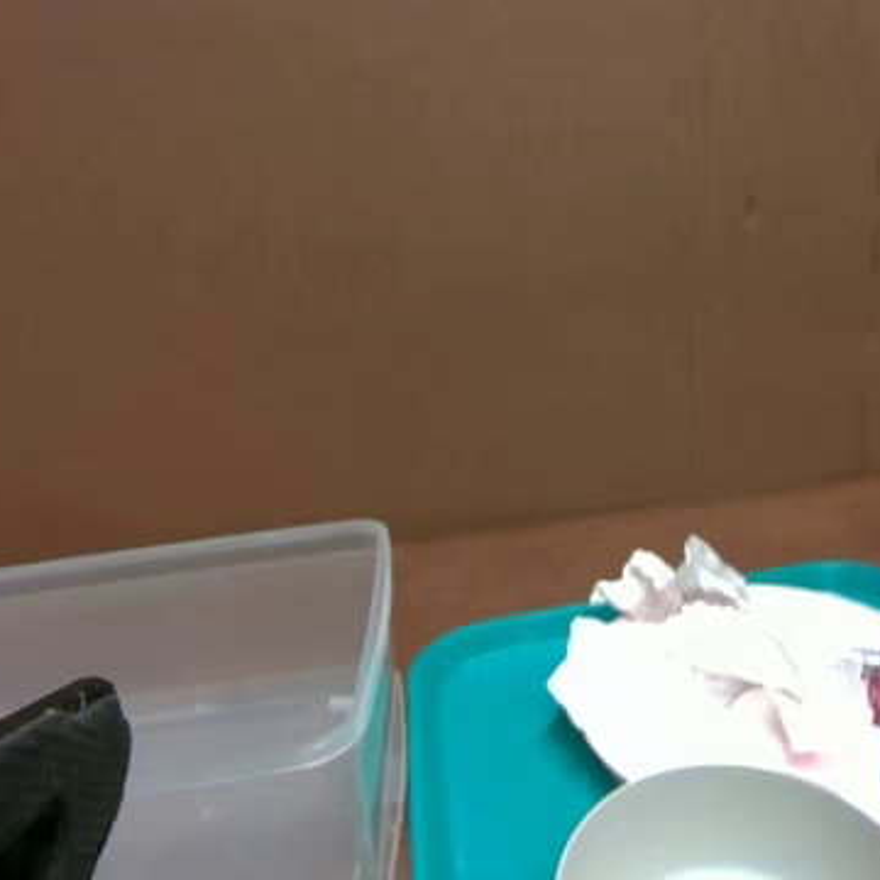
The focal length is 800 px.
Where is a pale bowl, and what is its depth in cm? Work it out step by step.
Position in the image: (717, 827)
Edge pixels: (580, 822), (876, 822)
Size in pixels = 876 - 580 = 296 px
Actual size ≈ 10.4 cm
Distance from the camera = focal length * actual size / size in pixels = 800 * 10.4 / 296 = 28.1 cm
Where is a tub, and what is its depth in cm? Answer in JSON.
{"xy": [96, 646], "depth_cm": 43.1}
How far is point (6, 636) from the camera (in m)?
0.423
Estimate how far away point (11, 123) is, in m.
0.529
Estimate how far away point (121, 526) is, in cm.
64.3
